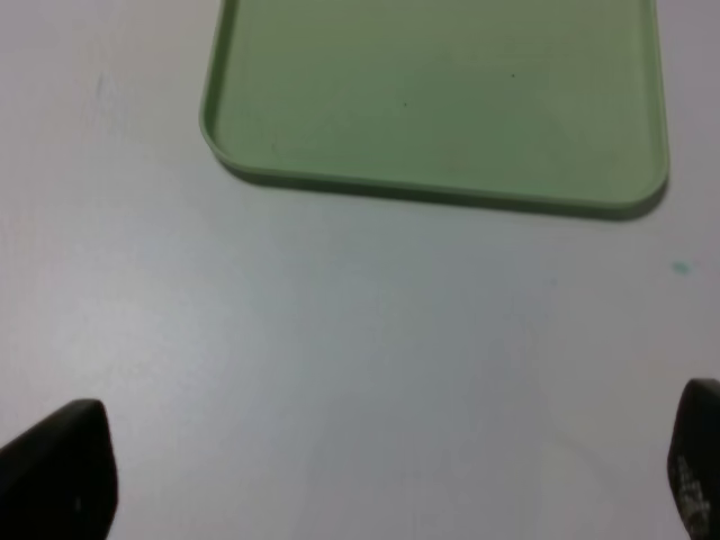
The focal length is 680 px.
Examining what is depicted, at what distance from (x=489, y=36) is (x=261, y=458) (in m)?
0.278

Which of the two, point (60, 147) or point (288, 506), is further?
point (60, 147)

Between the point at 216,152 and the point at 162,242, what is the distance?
5.6 centimetres

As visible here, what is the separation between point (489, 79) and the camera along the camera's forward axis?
0.405 meters

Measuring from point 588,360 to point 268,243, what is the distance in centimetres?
17.7

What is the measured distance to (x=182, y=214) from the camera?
0.366m

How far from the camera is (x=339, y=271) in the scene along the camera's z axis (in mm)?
360

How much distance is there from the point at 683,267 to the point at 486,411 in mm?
137

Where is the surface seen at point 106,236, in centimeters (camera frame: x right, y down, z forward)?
(-13.6, -2.0, 35.9)

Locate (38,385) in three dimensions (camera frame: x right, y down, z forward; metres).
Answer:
(-0.157, 0.053, 0.331)

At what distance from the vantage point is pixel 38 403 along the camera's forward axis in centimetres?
32.8

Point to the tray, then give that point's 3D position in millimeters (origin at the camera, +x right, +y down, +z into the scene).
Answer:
[438, 190], at (39, -45, 371)

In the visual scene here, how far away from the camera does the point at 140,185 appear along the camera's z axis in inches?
14.60

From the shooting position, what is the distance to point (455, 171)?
382 mm

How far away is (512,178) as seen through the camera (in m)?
0.383

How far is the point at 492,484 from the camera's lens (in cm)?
32.6

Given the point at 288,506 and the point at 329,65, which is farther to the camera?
the point at 329,65
